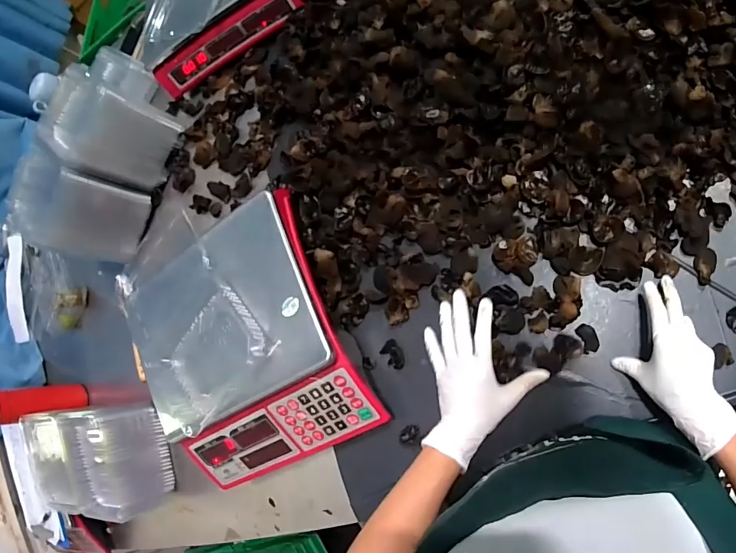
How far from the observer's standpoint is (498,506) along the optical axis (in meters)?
0.27

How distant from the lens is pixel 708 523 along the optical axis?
7.37 inches

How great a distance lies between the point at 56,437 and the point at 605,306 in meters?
0.83

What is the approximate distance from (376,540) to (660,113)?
0.55 m

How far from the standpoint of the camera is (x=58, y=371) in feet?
3.00

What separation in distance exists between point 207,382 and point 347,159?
0.32 m

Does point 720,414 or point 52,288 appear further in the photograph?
point 52,288

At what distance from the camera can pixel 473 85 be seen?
508 millimetres

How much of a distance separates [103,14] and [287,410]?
1243 millimetres

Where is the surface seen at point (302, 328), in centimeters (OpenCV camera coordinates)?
(-7.2, 5.5, 50.3)

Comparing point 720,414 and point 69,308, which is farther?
point 69,308

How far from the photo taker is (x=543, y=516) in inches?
9.64

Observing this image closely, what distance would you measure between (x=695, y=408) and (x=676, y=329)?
0.284 ft

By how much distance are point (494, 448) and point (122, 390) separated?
781 mm

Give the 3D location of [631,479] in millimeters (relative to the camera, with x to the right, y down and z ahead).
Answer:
(164, 130, 246)

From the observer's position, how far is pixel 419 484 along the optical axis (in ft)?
1.46

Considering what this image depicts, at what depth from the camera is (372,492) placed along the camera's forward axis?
0.56 metres

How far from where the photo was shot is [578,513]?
236 mm

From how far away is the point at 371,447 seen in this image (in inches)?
21.97

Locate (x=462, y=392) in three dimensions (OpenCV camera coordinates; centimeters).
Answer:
(10.2, 12.7, 49.9)
